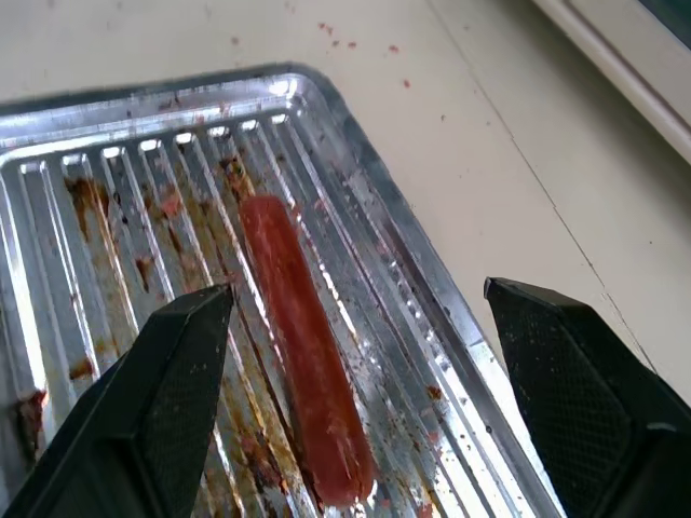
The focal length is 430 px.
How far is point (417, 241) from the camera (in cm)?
15.8
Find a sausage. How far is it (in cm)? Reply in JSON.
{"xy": [303, 344], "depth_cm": 13.1}
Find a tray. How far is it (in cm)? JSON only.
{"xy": [97, 120], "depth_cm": 15.5}
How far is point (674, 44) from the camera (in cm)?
17.5
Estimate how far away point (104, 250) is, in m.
0.14
